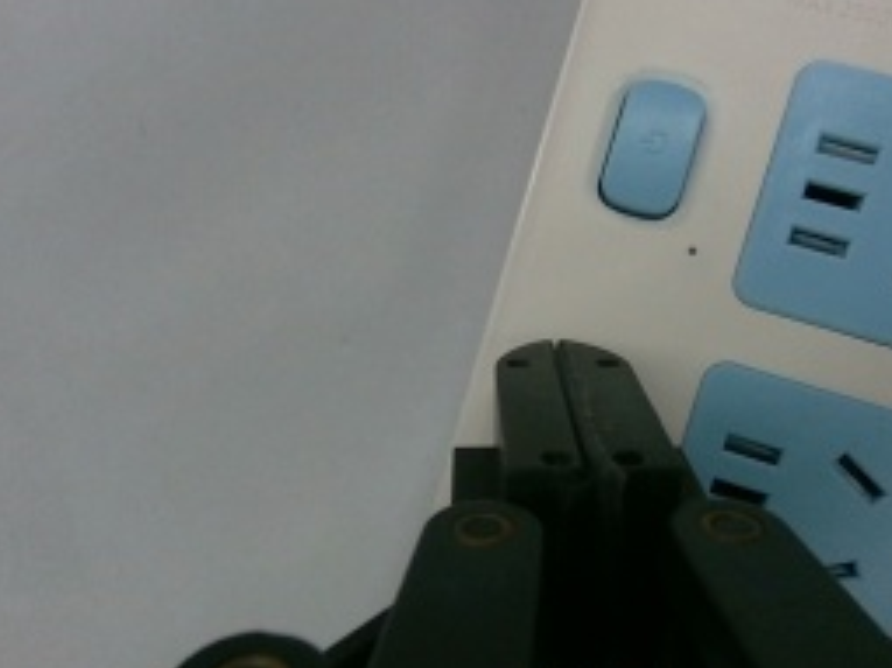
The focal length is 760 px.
The power strip at pixel (x=834, y=99) and the blue switch at pixel (x=659, y=124) sit about 2 cm from each other.
Measured across, the blue switch comes to 1 cm.
A ruler laid along the blue switch would read about 2 cm.
The blue switch has a depth from the camera of 10 cm.
